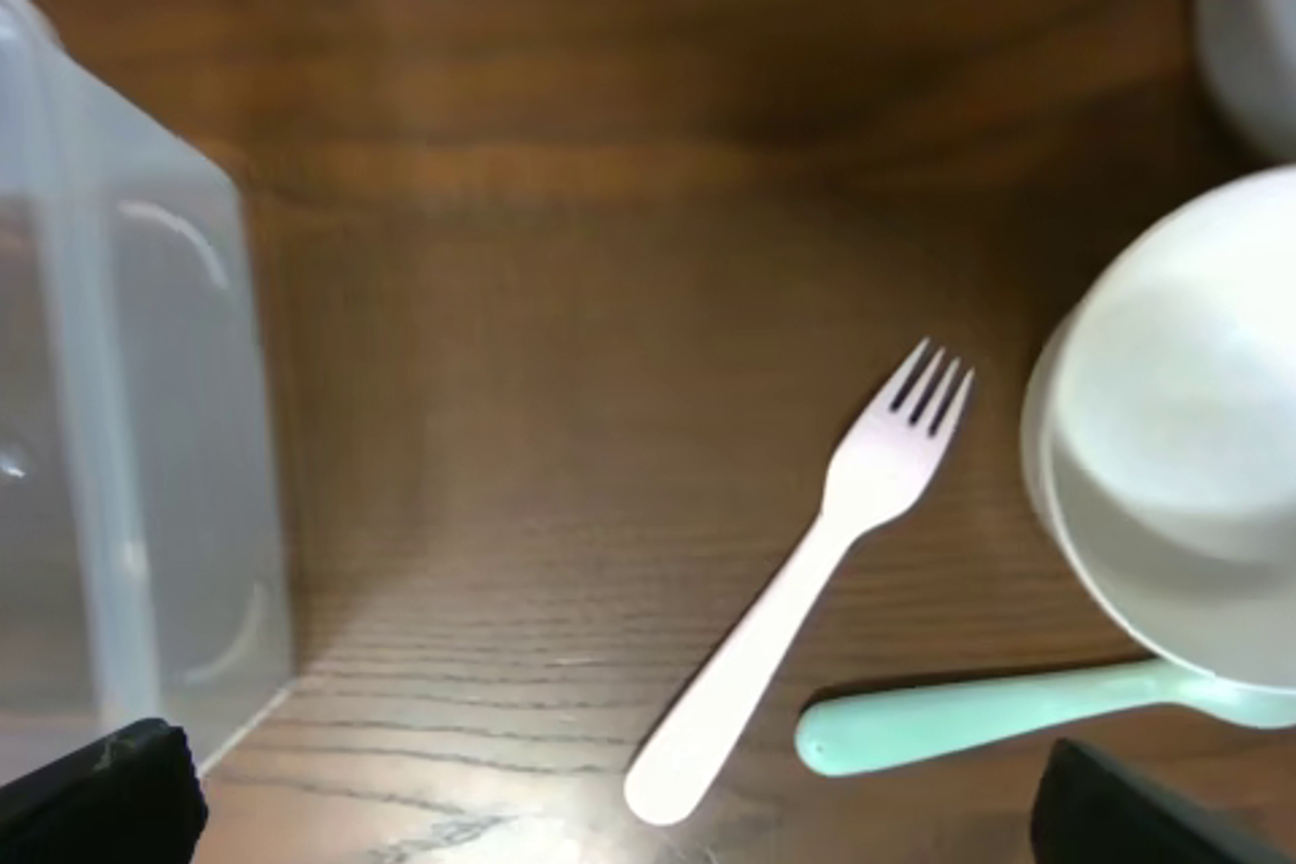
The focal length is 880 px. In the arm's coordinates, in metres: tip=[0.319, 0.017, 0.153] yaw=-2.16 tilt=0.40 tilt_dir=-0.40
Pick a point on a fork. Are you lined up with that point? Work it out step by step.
Fork: at (895, 444)
Going straight down, the gripper lands at: (649, 582)
Error right in the image ≈ 0.067 m
Error up in the image ≈ 0.041 m
Image right, in the arm's axes = (cos(yaw), sin(yaw)) = (cos(-2.16), sin(-2.16)) = (-0.556, -0.831)
Image up, in the arm's axes = (-sin(yaw), cos(yaw)) = (0.831, -0.556)
Move = error right · image right + error up · image up = 0.067 · (-0.556, -0.831) + 0.041 · (0.831, -0.556) = (-0.003, -0.078) m
Target = tip + move = (0.319, 0.017) + (-0.003, -0.078) = (0.316, -0.061) m
Length of the move = √((-0.003)² + (-0.078)²) = 0.078 m
Lined up (within 0.02 m)? 0.078 ≥ 0.02, so no
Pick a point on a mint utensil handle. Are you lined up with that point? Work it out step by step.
Mint utensil handle: at (865, 733)
Going straight down, the gripper lands at: (649, 582)
Error right in the image ≈ 0.062 m
Error up in the image ≈ -0.043 m
Image right, in the arm's axes = (cos(yaw), sin(yaw)) = (cos(-2.16), sin(-2.16)) = (-0.556, -0.831)
Image up, in the arm's axes = (-sin(yaw), cos(yaw)) = (0.831, -0.556)
Move = error right · image right + error up · image up = 0.062 · (-0.556, -0.831) + (-0.043) · (0.831, -0.556) = (-0.070, -0.028) m
Target = tip + move = (0.319, 0.017) + (-0.070, -0.028) = (0.249, -0.011) m
Length of the move = √((-0.070)² + (-0.028)²) = 0.075 m
Lined up (within 0.02 m)? 0.075 ≥ 0.02, so no
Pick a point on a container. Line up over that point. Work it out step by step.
Container: at (20, 565)
Going straight down, the gripper lands at: (649, 582)
Error right in the image ≈ -0.199 m
Error up in the image ≈ 0.001 m
Image right, in the arm's axes = (cos(yaw), sin(yaw)) = (cos(-2.16), sin(-2.16)) = (-0.556, -0.831)
Image up, in the arm's axes = (-sin(yaw), cos(yaw)) = (0.831, -0.556)
Move = error right · image right + error up · image up = -0.199 · (-0.556, -0.831) + 0.001 · (0.831, -0.556) = (0.111, 0.165) m
Target = tip + move = (0.319, 0.017) + (0.111, 0.165) = (0.430, 0.182) m
Length of the move = √(0.111² + 0.165²) = 0.199 m
Lined up before the move (within 0.02 m)? 0.199 ≥ 0.02, so no
